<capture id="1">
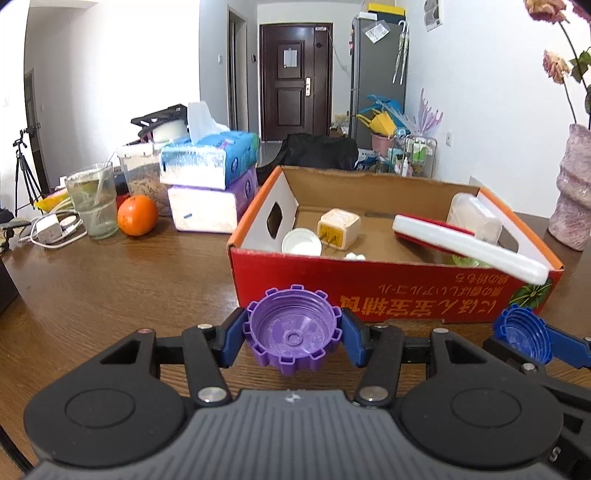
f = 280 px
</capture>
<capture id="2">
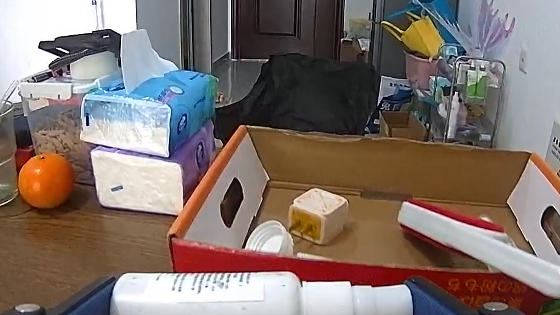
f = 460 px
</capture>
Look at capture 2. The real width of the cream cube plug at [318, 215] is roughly 5 cm.
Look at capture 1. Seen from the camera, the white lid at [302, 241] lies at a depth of 29 cm.
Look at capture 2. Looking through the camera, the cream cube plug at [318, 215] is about 39 cm away.
